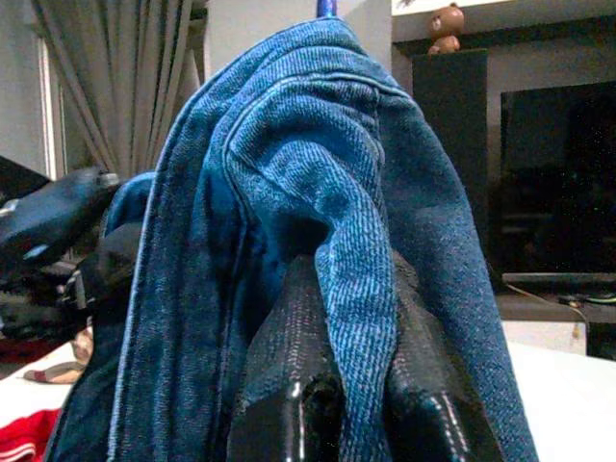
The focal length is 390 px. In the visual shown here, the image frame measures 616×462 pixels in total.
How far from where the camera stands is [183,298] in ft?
0.360

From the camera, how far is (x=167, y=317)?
0.108 metres

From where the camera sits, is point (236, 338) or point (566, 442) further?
point (566, 442)

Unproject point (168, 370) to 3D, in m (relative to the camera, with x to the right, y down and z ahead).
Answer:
(-0.038, 0.040, 0.105)

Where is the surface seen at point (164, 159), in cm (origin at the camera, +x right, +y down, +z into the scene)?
(-3.8, -1.8, 10.4)

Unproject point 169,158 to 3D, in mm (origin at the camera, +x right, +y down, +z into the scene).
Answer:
(-37, -18, 104)

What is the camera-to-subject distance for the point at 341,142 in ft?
0.277

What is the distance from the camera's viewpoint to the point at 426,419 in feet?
0.175

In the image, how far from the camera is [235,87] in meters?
0.103

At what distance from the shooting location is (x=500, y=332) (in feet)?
0.338

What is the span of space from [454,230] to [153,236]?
3.31 inches

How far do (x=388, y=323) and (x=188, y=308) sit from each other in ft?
0.224

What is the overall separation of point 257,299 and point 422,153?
0.208ft

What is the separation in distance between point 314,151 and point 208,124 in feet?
0.122

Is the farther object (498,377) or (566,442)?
(566,442)

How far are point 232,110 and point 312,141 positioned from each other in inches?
0.95

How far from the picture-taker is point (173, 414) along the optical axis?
104 mm

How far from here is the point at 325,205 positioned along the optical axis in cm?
7.7

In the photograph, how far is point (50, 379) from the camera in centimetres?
59.3

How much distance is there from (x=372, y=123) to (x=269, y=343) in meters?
0.060
